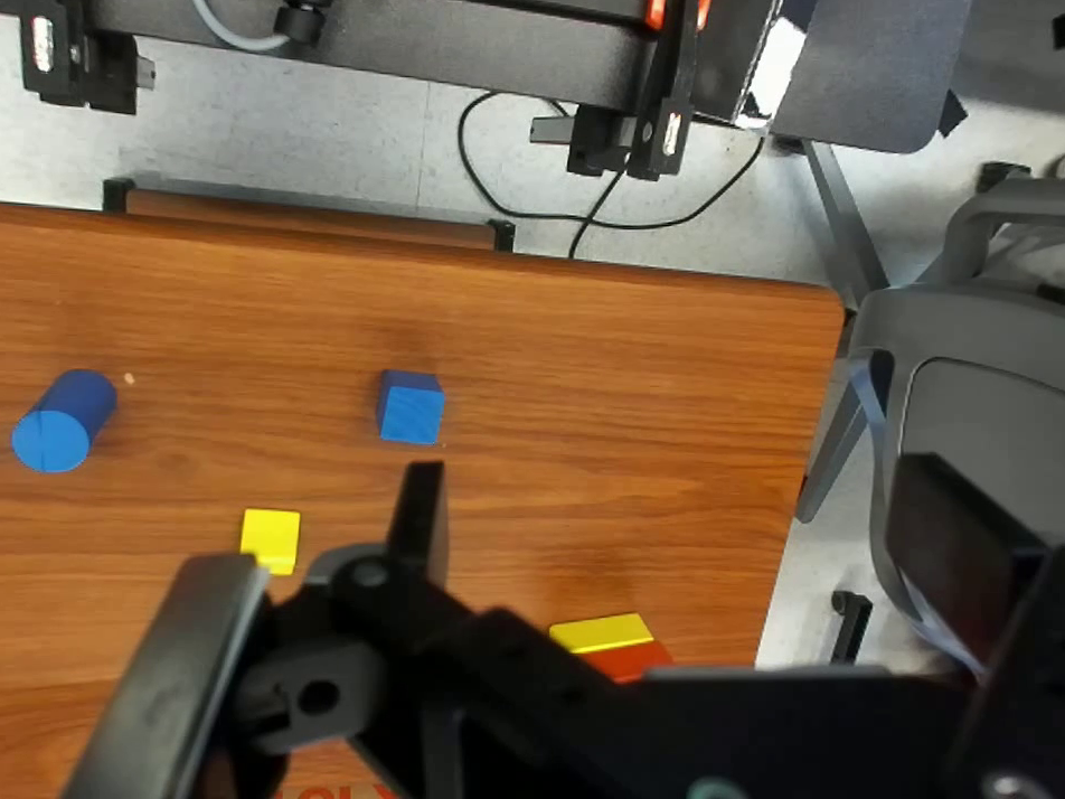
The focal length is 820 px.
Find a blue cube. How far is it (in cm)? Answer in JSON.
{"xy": [412, 410], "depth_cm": 42.5}
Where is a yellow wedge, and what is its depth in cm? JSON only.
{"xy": [271, 538], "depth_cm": 45.6}
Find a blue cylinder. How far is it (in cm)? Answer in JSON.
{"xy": [67, 422], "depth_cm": 35.6}
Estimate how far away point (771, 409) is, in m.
0.52
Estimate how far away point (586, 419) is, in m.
0.49
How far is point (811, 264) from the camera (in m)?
1.39
